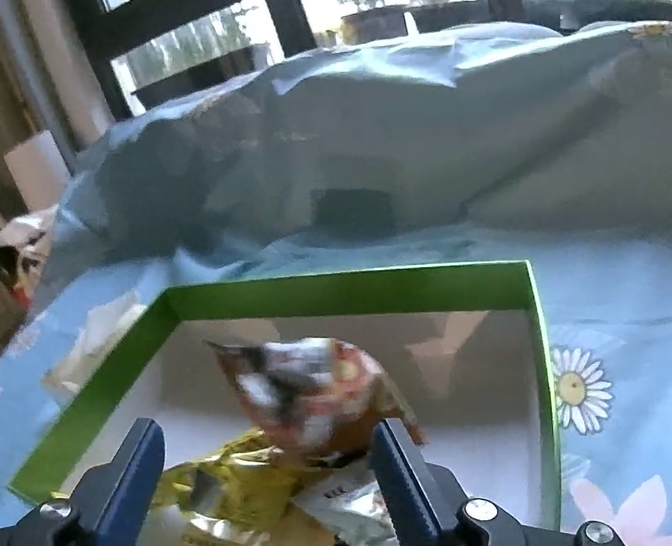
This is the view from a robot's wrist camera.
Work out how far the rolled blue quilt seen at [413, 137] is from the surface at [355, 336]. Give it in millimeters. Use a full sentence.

Between the rolled blue quilt seen at [413, 137] and the surface at [355, 336], the distance is 262 mm.

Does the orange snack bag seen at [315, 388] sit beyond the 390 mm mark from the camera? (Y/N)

N.

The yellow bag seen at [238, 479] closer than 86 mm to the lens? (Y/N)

N.

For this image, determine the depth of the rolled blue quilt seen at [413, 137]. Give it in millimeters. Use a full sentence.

The rolled blue quilt seen at [413, 137] is at a depth of 458 mm.

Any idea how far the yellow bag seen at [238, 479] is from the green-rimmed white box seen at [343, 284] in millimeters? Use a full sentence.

Taking depth into account, the yellow bag seen at [238, 479] and the green-rimmed white box seen at [343, 284] are 144 mm apart.

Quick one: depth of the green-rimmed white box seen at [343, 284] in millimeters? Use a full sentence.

The green-rimmed white box seen at [343, 284] appears at a camera distance of 281 mm.

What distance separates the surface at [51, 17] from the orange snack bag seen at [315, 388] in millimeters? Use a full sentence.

distance from the surface at [51, 17] to the orange snack bag seen at [315, 388] is roughly 1456 mm

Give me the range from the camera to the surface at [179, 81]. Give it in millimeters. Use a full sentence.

Judging by eye, the surface at [179, 81] is 1223 mm from the camera.

